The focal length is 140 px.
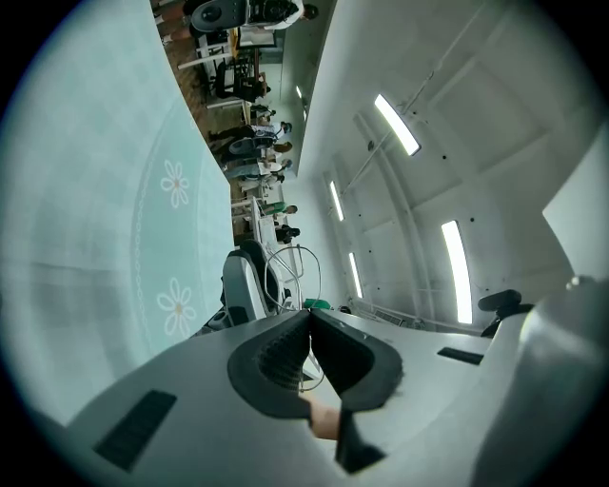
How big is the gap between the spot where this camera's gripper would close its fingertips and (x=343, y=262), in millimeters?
4461

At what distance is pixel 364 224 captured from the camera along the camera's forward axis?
388.7 cm

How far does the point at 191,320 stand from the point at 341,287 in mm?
4379

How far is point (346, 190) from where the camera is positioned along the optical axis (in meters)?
3.921

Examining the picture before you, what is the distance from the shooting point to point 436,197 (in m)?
1.919

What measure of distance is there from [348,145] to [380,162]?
1491 mm

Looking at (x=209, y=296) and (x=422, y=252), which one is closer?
(x=209, y=296)

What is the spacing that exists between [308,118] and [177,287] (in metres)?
4.111

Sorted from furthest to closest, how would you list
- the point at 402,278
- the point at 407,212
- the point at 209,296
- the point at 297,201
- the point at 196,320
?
the point at 297,201 > the point at 402,278 > the point at 407,212 > the point at 209,296 > the point at 196,320

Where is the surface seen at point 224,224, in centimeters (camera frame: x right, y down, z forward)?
(-44.1, -8.5, 70.5)

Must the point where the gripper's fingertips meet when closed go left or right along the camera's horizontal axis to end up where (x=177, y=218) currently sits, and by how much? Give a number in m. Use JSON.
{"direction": "left", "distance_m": 0.359}

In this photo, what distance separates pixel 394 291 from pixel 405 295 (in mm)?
339

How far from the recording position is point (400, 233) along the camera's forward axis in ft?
9.198

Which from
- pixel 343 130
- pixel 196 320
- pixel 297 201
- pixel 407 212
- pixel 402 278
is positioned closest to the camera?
pixel 196 320

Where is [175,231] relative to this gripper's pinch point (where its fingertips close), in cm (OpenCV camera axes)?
(-34.8, -7.7, 18.7)

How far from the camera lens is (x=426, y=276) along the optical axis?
7.043 ft

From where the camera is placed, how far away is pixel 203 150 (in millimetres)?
476

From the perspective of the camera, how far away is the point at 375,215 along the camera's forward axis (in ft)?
11.316

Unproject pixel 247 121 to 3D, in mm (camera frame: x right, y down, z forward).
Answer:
(-1145, -2337, 2209)

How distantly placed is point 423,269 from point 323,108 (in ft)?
13.412

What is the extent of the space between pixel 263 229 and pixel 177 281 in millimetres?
1759

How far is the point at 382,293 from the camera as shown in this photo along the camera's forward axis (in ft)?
11.445

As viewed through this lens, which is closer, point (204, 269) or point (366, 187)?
point (204, 269)

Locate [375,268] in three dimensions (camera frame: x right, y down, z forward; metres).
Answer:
(1.890, 0.769, 3.701)

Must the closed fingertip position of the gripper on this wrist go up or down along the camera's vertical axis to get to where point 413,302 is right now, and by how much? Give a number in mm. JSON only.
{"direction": "down", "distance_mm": 1298}

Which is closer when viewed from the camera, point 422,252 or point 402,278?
point 422,252

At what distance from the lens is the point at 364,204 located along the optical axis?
376.3 cm
